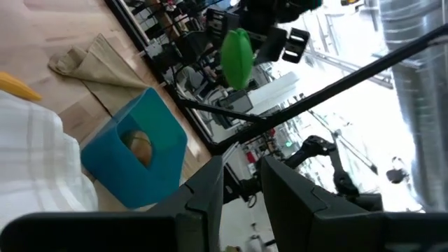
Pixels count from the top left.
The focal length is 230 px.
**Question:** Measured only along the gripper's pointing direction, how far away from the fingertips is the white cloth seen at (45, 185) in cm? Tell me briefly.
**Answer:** 6.8 cm in the pointing direction.

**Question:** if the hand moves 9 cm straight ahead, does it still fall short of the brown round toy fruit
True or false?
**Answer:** True

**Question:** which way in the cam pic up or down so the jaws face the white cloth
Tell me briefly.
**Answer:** Down, in its own frame.

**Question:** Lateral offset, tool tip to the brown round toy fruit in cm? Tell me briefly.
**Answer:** About 14.3 cm left, I think.

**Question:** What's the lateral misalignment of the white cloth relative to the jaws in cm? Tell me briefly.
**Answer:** 16.5 cm left.

